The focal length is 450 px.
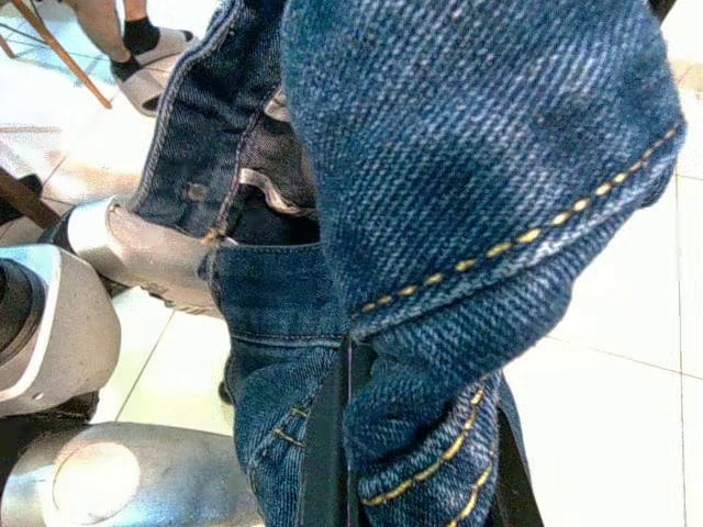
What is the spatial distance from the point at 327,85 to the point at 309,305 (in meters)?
0.099

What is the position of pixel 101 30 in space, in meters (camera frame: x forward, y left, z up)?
(0.998, 0.562, 0.511)

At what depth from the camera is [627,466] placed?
2.776 ft

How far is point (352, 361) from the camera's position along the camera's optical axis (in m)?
0.070

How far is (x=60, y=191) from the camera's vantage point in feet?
3.474

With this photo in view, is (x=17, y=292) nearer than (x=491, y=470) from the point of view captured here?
No

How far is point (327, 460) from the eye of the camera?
0.207ft

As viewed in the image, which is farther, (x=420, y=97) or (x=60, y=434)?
(x=60, y=434)

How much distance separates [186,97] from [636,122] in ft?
0.427

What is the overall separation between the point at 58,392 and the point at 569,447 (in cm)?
88.5

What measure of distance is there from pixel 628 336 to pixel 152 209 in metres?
1.017

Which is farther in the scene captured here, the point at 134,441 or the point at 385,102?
the point at 134,441

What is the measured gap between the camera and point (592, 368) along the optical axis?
905mm

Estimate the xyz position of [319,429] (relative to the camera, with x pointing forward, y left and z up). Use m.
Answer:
(0.068, 0.005, -0.027)

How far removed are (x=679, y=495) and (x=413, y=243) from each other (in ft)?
3.522

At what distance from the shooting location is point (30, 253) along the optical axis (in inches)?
12.23

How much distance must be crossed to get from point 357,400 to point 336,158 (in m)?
0.035

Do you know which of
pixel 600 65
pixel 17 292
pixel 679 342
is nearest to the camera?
pixel 600 65

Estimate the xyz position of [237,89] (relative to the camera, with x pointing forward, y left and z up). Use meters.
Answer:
(0.149, 0.038, 0.056)

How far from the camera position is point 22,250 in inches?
12.29

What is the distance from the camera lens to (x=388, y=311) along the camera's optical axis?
0.064 m

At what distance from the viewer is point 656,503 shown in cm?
82.3

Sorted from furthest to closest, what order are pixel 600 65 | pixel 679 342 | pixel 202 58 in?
pixel 679 342 > pixel 202 58 > pixel 600 65
